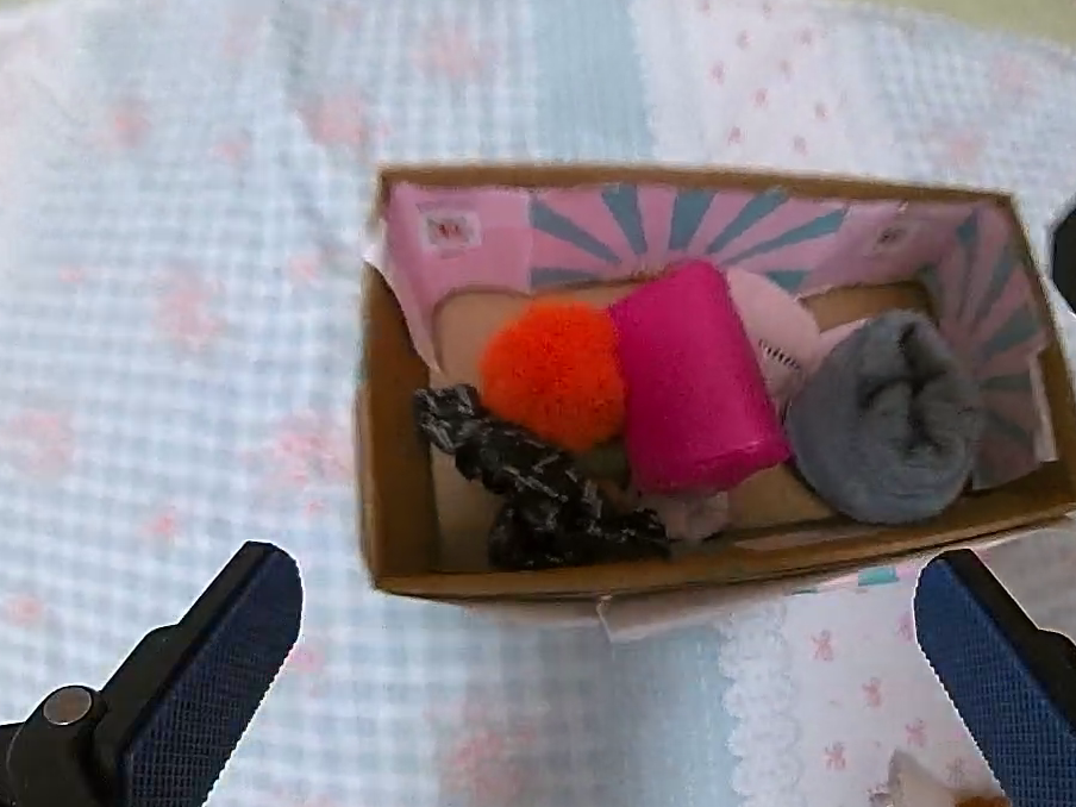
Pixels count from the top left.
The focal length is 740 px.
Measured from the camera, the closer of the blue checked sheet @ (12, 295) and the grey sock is the grey sock.
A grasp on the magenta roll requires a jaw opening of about 6.0 cm.
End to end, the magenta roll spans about 9.7 cm.
